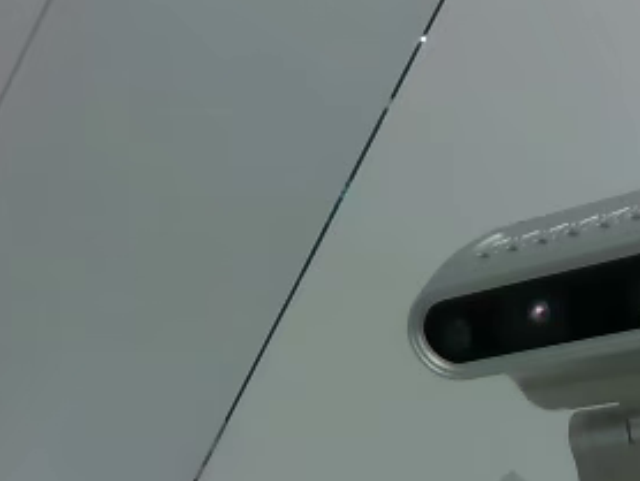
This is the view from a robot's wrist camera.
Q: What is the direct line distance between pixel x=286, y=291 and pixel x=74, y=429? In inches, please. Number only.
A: 8.8
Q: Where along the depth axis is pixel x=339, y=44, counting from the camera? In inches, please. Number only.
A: 33.8
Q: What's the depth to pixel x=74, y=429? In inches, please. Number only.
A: 30.2
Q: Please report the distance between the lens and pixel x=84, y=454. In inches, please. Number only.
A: 31.0
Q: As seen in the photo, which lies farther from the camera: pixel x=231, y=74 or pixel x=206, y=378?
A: pixel x=206, y=378
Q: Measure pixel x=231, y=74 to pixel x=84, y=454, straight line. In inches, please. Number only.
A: 9.1
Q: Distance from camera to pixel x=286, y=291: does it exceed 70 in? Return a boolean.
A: false
